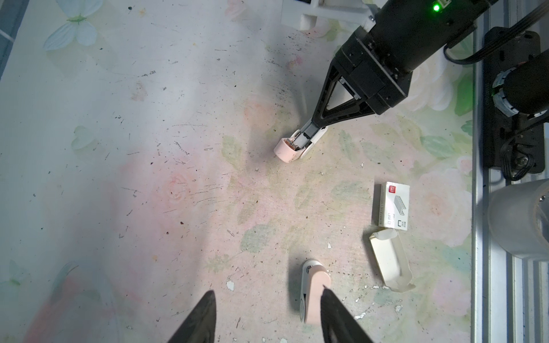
Verify: TCP axis passes within 0.05 m of the closed stapler @ (311, 281). (yes/no) No
If the gripper moves 0.038 m in the direction it points, is it still short of the closed stapler @ (311, 281), or not? (yes/no) Yes
